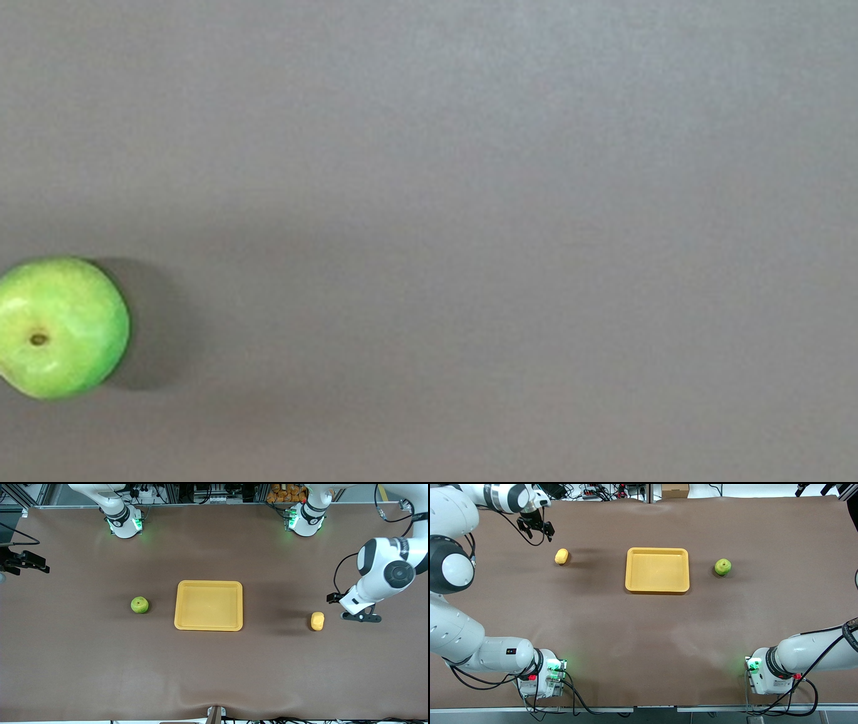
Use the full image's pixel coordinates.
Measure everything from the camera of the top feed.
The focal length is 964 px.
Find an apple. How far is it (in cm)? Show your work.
Location: (52, 328)
Endpoints: (32, 263), (76, 394)
Size in pixels = √((76 − 32)² + (394 − 263)²) = 138 px
True size ≈ 7.6 cm
Depth = focal length × true size ÷ size in pixels = 964 × 7.6 ÷ 138 = 53.1 cm
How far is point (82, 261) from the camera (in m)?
0.562
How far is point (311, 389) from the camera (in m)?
0.604
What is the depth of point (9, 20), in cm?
55.5
